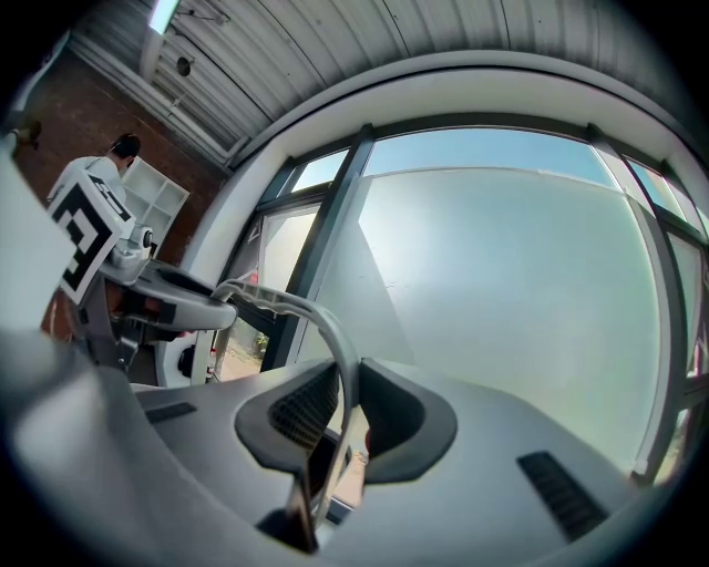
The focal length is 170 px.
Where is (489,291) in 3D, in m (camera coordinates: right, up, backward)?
(0.429, -0.041, -0.446)

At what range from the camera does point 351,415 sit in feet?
0.308

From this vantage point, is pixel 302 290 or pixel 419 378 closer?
pixel 419 378

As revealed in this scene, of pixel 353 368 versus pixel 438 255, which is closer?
pixel 353 368

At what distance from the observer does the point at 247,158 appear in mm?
1614

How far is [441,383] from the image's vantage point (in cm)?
6.5

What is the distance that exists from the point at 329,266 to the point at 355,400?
71.0cm

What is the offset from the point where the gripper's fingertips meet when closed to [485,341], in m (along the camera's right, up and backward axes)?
(0.398, -0.134, -0.297)

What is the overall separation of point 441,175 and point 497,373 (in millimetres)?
840

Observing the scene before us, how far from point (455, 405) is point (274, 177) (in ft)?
6.116

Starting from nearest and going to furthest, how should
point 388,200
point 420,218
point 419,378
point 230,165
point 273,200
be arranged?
point 419,378 < point 420,218 < point 388,200 < point 273,200 < point 230,165

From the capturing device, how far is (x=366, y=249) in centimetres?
72.0

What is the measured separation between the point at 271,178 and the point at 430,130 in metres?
1.401

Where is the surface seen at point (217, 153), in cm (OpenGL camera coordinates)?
(-155.7, 143.7, -131.6)

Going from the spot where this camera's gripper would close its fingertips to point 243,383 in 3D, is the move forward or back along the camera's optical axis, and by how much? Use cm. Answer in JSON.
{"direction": "back", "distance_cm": 4.6}

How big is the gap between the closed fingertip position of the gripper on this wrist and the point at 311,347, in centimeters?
62.9

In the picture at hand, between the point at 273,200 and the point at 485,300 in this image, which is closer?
the point at 485,300

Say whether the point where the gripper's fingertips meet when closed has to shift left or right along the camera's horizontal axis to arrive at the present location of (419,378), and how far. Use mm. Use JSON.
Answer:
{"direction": "right", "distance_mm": 39}

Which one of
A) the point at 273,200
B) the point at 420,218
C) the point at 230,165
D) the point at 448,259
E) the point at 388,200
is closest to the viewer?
the point at 448,259

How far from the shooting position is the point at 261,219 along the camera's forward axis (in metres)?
1.297

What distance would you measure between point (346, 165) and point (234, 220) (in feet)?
3.259

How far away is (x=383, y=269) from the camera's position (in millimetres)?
647

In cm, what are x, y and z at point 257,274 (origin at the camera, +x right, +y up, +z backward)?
(-83.1, 4.1, -132.7)

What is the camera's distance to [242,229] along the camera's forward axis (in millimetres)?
1231

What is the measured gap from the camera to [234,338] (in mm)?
1004

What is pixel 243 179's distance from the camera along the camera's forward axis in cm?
113.7

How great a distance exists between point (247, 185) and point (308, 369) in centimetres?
165.1
